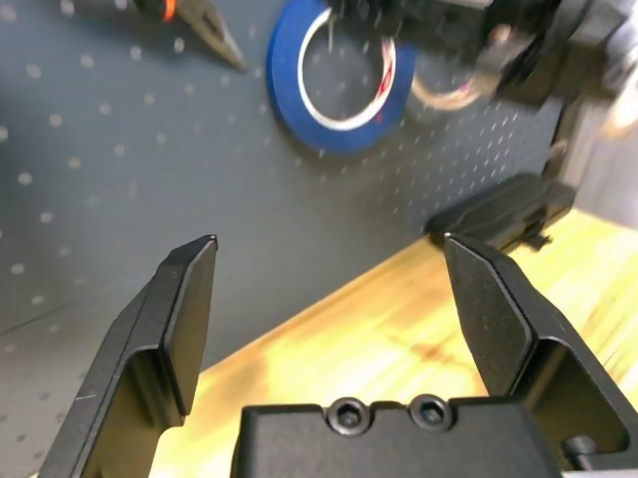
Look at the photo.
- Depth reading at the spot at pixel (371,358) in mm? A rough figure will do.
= 372
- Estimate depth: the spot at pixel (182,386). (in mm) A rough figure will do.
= 88
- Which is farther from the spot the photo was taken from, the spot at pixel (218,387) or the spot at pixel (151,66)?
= spot at pixel (218,387)
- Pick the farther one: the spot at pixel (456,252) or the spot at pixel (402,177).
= spot at pixel (402,177)
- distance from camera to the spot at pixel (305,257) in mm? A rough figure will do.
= 384
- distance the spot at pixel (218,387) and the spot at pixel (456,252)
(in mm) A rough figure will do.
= 285
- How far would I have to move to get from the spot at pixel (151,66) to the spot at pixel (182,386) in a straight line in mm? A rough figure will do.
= 198
